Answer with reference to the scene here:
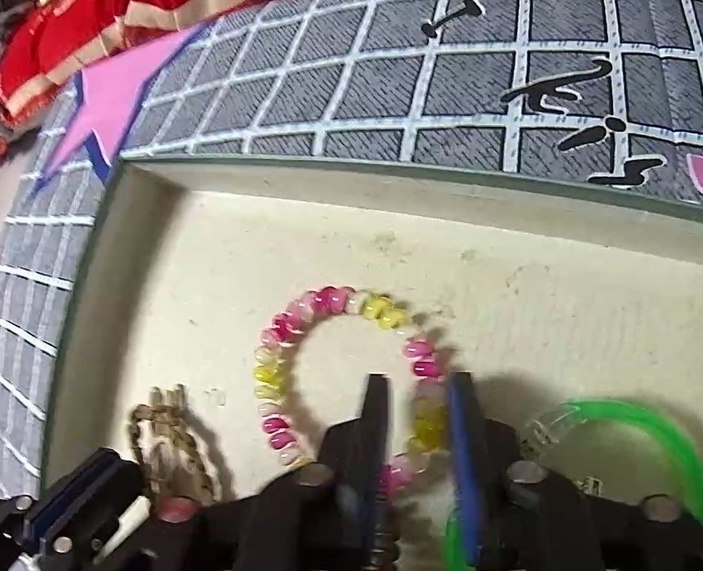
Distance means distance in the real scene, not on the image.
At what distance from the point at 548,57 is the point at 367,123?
7.9cm

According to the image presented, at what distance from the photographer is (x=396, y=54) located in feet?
0.595

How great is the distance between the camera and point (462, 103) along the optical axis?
159 mm

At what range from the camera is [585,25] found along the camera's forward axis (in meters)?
0.146

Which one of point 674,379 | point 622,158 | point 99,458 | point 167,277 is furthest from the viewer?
point 167,277

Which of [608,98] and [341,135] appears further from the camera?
[341,135]

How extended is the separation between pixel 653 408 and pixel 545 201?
70 mm

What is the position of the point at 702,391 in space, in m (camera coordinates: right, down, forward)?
(0.103, 0.033, 0.100)

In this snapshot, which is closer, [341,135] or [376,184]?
[376,184]

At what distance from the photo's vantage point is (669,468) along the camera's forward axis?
0.098 metres

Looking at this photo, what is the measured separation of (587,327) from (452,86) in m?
0.107

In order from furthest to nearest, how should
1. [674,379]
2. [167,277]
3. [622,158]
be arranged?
[167,277] > [622,158] > [674,379]

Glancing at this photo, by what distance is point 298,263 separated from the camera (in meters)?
0.168

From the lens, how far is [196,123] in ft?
0.746

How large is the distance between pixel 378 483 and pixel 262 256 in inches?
4.51

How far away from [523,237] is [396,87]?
87mm

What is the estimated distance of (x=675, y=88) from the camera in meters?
0.124

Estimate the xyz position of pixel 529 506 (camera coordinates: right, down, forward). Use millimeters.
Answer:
(31, 40, 69)

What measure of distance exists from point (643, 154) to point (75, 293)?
9.58 inches

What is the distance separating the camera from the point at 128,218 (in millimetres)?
200

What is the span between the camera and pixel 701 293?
0.106 m

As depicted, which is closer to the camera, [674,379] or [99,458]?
[674,379]

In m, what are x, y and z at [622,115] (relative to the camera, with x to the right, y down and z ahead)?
(0.096, -0.062, 0.131)
